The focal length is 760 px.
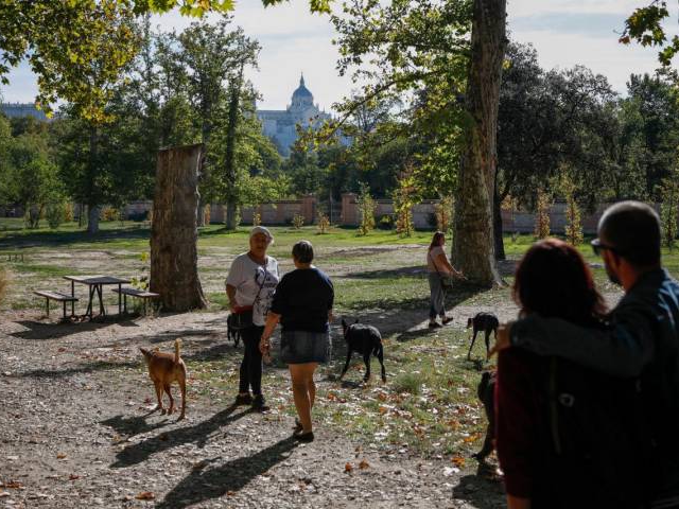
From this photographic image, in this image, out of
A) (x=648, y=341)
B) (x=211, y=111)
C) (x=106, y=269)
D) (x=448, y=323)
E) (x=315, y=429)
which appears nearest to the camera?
(x=648, y=341)

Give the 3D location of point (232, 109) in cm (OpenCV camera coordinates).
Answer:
(-787, -1070, 5657)

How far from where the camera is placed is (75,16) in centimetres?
1409

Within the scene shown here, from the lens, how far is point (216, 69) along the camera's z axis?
56.7 meters

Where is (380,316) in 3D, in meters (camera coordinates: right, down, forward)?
(0.88, 1.33, 16.36)

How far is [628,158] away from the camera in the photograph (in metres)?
43.3

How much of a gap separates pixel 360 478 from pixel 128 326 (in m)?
9.68

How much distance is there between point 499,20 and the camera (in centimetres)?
1950

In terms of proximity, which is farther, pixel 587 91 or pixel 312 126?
pixel 587 91

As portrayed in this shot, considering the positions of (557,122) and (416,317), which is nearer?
(416,317)

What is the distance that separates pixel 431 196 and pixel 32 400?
628 inches

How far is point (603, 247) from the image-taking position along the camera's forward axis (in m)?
2.75

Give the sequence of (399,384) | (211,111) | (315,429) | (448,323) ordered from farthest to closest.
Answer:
(211,111), (448,323), (399,384), (315,429)

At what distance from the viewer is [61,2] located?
14.0 meters

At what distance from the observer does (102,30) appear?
48.8ft

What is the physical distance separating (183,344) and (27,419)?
4.82 m

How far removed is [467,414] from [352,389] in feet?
5.43

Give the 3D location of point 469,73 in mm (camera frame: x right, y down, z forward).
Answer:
(3425, -4766, 20046)

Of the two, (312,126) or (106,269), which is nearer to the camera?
(312,126)

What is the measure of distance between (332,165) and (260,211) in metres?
51.6

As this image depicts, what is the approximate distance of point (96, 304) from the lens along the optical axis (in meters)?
18.0

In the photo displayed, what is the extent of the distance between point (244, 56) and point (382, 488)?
54595 millimetres

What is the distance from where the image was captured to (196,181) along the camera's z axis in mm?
16108
